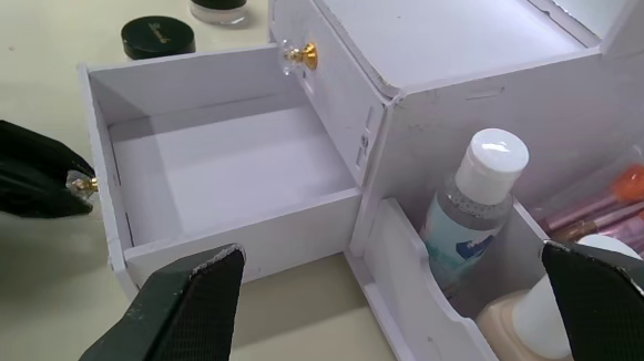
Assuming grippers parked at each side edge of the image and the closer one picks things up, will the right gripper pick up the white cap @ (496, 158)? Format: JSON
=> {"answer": "yes"}
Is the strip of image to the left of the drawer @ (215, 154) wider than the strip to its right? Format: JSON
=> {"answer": "no"}
